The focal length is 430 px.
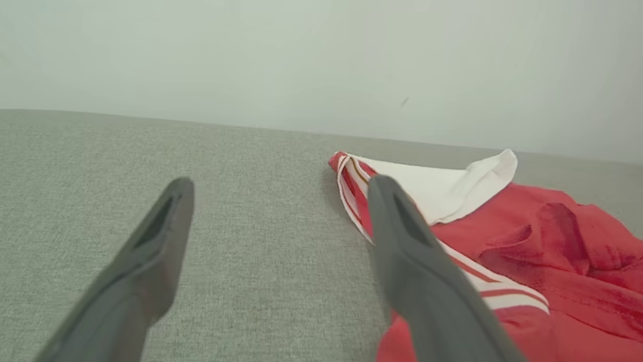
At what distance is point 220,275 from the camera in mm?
251

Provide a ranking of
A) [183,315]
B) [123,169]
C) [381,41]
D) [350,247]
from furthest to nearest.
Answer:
[381,41] → [123,169] → [350,247] → [183,315]

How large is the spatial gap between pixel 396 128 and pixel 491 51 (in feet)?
0.58

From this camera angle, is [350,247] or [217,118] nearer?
[350,247]

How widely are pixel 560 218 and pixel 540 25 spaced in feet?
1.49

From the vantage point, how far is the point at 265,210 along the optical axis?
0.31 meters

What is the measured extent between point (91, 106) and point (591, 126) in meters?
0.80

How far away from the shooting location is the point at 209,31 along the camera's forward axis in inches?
22.14

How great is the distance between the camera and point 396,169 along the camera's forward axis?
0.38 meters

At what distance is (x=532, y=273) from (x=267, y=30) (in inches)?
17.76

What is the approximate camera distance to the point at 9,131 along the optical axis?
366mm

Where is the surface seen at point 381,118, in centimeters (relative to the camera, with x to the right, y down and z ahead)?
(9.3, -9.8, 67.0)

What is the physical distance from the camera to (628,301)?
25.0cm

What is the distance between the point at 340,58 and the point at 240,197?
35.8 centimetres

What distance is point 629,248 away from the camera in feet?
0.95

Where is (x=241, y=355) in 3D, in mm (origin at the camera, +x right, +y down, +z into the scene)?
(-41, 89, 213)

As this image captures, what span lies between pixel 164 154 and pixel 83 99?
302 mm

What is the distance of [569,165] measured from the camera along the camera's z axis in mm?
529

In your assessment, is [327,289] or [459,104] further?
[459,104]

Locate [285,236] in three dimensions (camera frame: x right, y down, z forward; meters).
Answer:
(-0.025, 0.038, 0.292)

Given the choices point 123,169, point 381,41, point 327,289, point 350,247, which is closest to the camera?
point 327,289

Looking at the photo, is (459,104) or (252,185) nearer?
(252,185)

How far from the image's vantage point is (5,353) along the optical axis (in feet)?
0.61
